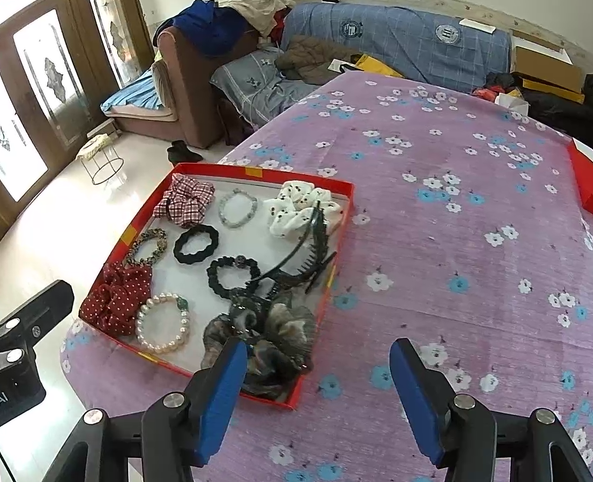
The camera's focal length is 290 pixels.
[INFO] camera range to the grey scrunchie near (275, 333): 22 centimeters.
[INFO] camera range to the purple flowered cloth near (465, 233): 32 centimeters.
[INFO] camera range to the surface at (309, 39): 154 centimeters.
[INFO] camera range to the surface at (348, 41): 146 centimeters.
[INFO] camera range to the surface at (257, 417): 22 centimeters.
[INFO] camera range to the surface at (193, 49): 140 centimeters.
